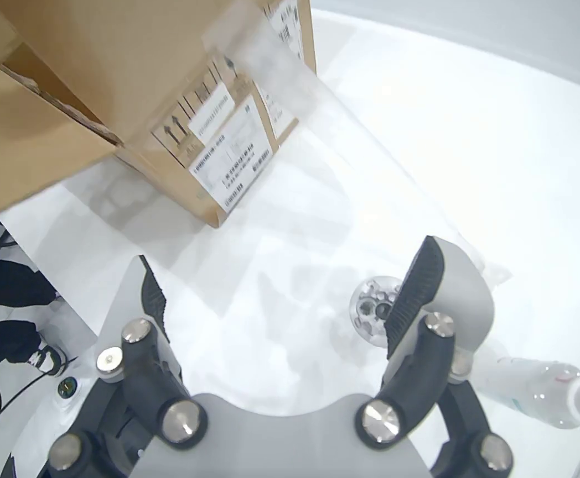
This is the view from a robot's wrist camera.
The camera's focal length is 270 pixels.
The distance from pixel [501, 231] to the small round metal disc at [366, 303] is 179 millimeters.
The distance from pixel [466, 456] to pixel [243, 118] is 285 millimeters.
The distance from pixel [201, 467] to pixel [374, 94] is 407 millimeters.
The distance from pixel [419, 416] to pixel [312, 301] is 228 millimeters.
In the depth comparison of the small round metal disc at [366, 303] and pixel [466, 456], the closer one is pixel [466, 456].
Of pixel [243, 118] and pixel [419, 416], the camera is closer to pixel [419, 416].
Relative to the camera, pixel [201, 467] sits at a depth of 52 millimeters.
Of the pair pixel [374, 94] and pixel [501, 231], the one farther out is pixel [374, 94].
